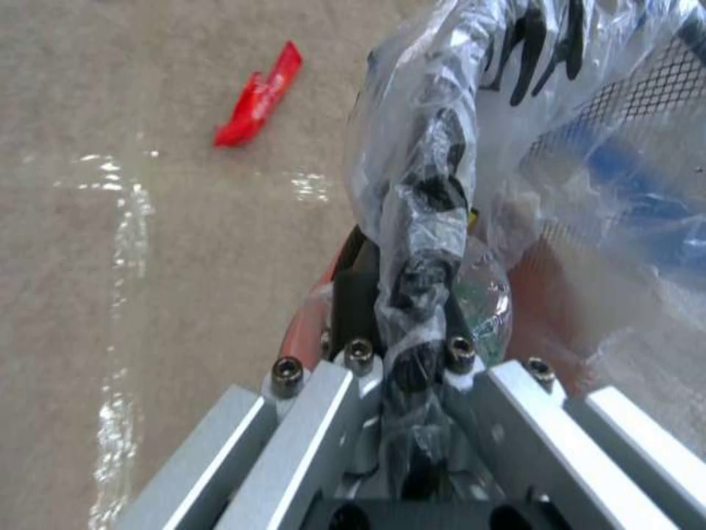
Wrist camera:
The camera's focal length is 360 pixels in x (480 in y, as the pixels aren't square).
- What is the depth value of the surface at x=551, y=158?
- Approx. 17.1 centimeters.
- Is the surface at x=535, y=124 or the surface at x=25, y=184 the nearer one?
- The surface at x=535, y=124.
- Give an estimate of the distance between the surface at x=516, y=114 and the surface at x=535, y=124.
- Approx. 1.1 centimeters.
